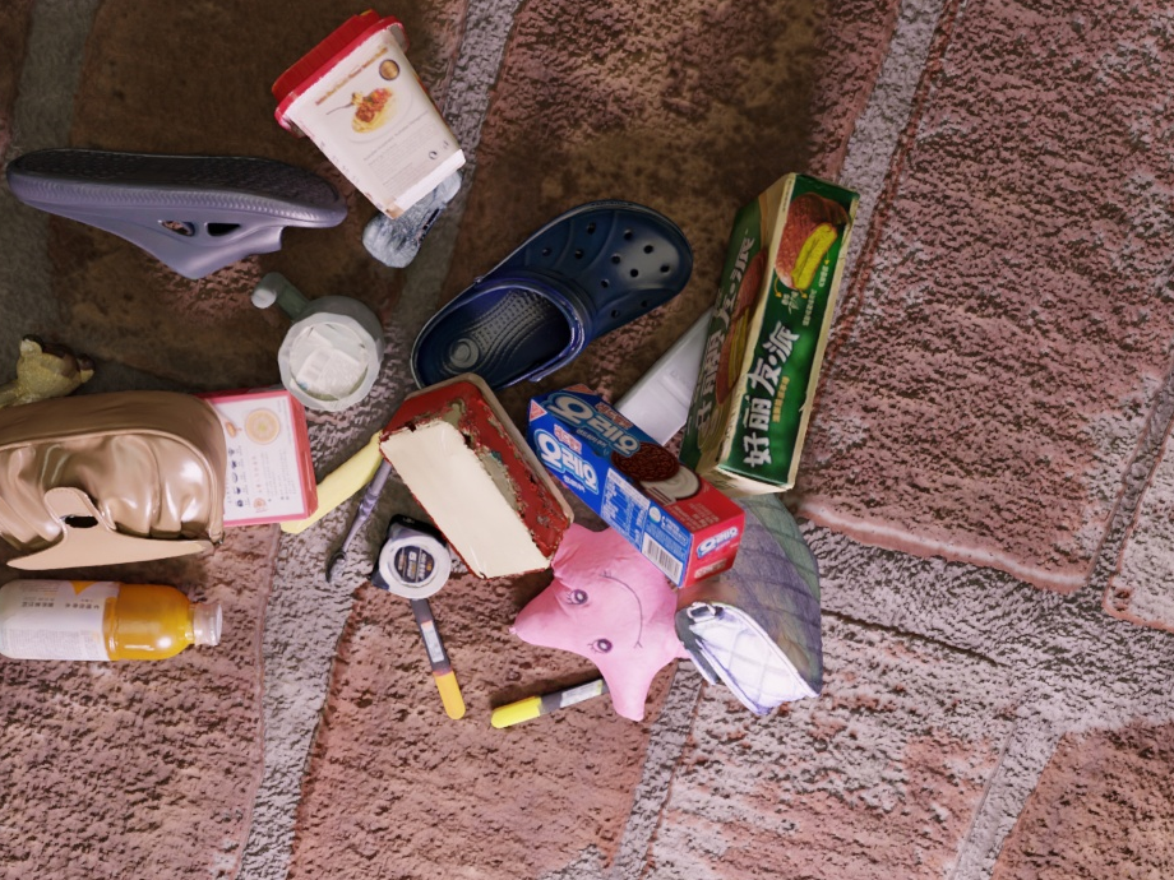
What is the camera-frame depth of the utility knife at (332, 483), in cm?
101.7
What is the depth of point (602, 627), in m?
0.980
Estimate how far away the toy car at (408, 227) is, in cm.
96.3
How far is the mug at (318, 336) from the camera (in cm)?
94.6
